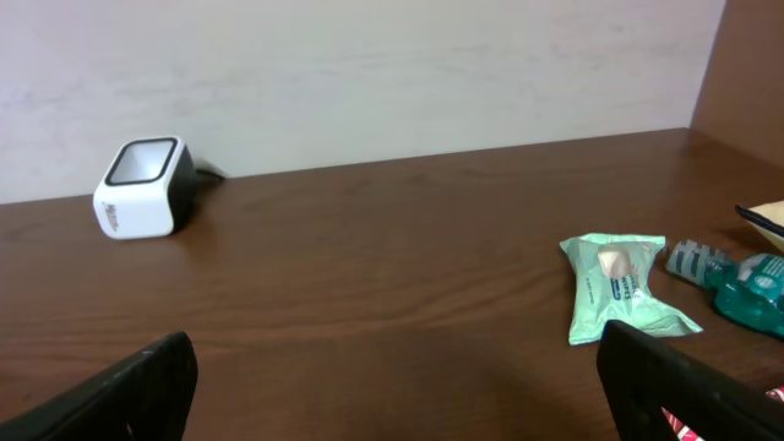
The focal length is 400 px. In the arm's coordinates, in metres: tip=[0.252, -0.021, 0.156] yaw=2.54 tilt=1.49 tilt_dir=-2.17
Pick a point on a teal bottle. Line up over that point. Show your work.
Teal bottle: at (747, 282)
Where the gripper would land: below the image
Offset right in the image ≈ 0.254 m
Offset up in the image ≈ 0.164 m
Image right, in the arm's axes = (cos(yaw), sin(yaw)) = (cos(2.54), sin(2.54)) = (-0.824, 0.566)
Image up, in the arm's axes = (-sin(yaw), cos(yaw)) = (-0.566, -0.824)
Move = offset right * image right + offset up * image up = 0.254 * (-0.824, 0.566) + 0.164 * (-0.566, -0.824) = (-0.302, 0.009) m
New position = tip + move = (0.252, -0.021) + (-0.302, 0.009) = (-0.050, -0.012) m
Length of the move = sqrt((-0.302)^2 + 0.009^2) = 0.302 m
Lined up to begin with (within 0.02 m)? 0.302 >= 0.02, so no
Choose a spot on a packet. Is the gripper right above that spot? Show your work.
Packet: at (610, 257)
Where the gripper would land: below the image
Offset right in the image ≈ 0.169 m
Offset up in the image ≈ 0.199 m
Image right, in the arm's axes = (cos(yaw), sin(yaw)) = (cos(2.54), sin(2.54)) = (-0.824, 0.566)
Image up, in the arm's axes = (-sin(yaw), cos(yaw)) = (-0.566, -0.824)
Move = offset right * image right + offset up * image up = 0.169 * (-0.824, 0.566) + 0.199 * (-0.566, -0.824) = (-0.252, -0.068) m
New position = tip + move = (0.252, -0.021) + (-0.252, -0.068) = (0.000, -0.089) m
Length of the move = sqrt((-0.252)^2 + (-0.068)^2) = 0.261 m
Lined up (within 0.02 m)? 0.261 >= 0.02, so no
